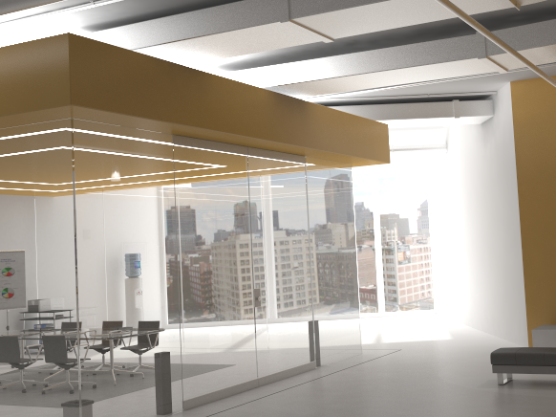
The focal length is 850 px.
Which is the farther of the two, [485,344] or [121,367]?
[485,344]

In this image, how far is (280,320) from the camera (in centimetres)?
1225

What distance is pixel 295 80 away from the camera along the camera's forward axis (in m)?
11.3

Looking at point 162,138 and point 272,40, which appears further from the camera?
point 162,138

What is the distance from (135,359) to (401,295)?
13576 mm

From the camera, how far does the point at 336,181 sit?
1418 centimetres

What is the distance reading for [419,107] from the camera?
605 inches

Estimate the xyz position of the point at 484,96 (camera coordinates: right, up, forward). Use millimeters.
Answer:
(3841, 2084, 15538)

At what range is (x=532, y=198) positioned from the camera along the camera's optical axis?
14014 mm

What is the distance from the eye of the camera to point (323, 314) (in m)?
13.4

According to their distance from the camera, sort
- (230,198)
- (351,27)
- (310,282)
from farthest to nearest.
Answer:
(310,282), (230,198), (351,27)

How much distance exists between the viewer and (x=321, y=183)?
1368 cm

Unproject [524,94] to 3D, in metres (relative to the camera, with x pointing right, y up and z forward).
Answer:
(4.17, 1.93, 14.11)

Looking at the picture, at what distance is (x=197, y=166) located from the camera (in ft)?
35.1

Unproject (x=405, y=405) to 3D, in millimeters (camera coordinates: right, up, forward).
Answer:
(1453, -2233, 9647)

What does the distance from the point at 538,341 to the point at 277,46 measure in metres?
6.53

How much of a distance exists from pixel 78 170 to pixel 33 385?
2274 millimetres

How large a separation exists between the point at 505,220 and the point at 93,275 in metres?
8.52

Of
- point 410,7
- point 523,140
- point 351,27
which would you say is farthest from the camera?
point 523,140

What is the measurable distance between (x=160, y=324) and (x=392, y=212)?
1317 centimetres

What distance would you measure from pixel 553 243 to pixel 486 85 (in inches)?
116

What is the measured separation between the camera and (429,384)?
10.9 metres

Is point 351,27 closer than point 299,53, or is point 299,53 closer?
point 351,27
